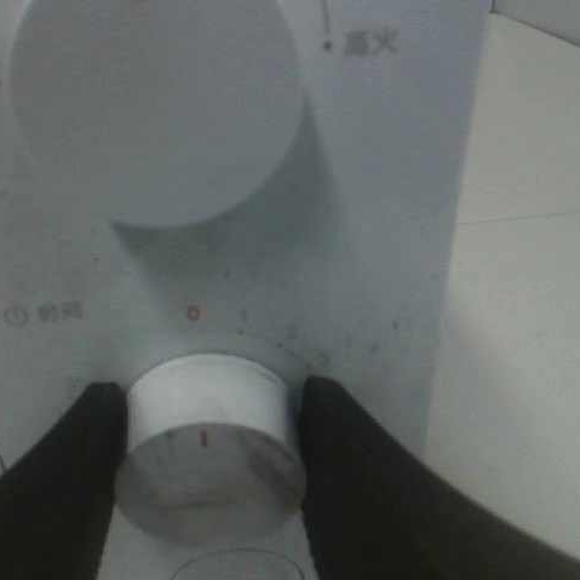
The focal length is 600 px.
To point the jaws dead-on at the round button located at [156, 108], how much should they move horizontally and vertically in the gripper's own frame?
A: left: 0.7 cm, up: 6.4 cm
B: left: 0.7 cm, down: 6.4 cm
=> A
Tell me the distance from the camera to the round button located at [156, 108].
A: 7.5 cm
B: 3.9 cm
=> A
